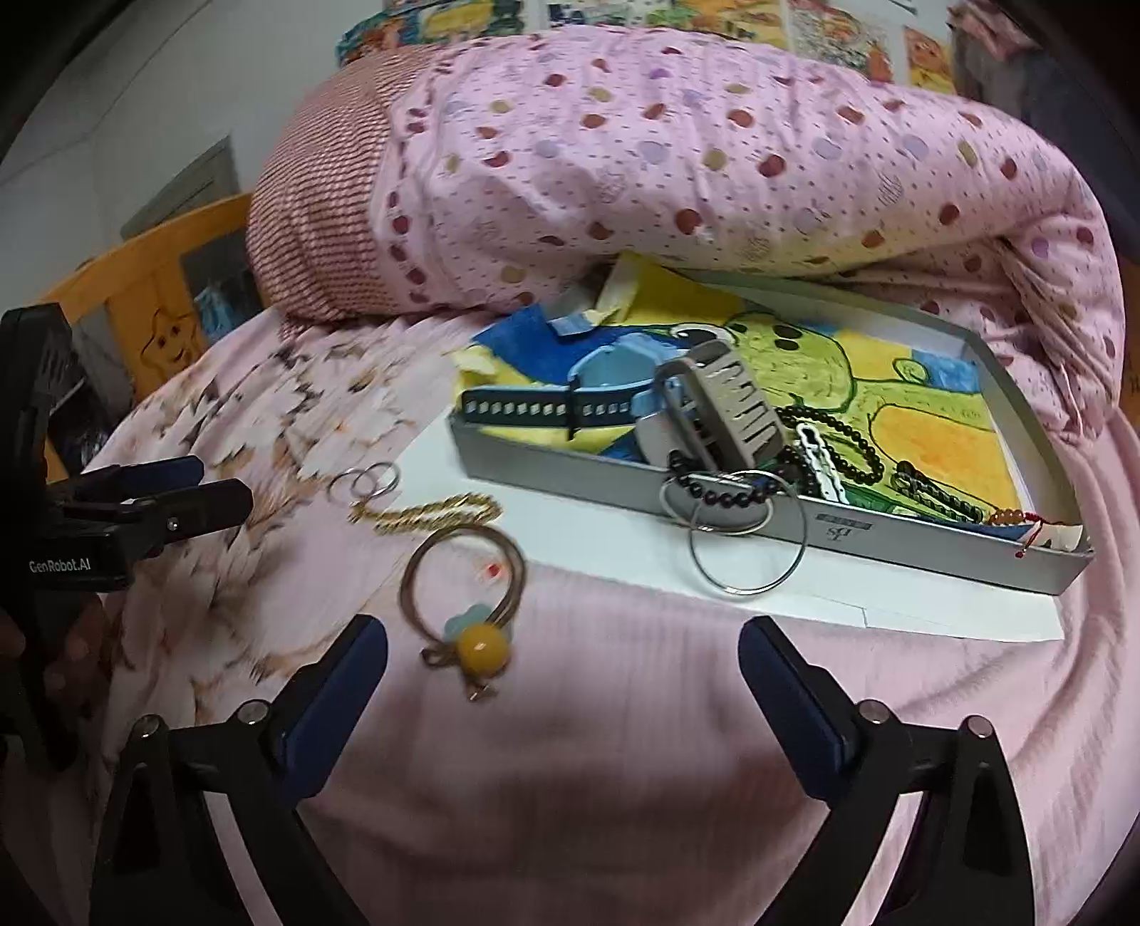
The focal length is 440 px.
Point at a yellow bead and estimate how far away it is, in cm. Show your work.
Location: (481, 644)
Edge pixels: (472, 624), (494, 675)
Size in pixels = sqrt((494 - 472)**2 + (675 - 624)**2) = 56 px
Real size ~ 1.9 cm
Distance = focal length * real size / size in pixels = 440 * 1.9 / 56 = 14.9 cm
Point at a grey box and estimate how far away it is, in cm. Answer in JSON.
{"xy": [892, 538], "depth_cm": 13.8}
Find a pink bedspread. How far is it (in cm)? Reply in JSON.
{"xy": [623, 783], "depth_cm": 11.0}
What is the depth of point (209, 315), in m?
1.103
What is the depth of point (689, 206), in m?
0.228
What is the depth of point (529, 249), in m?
0.294
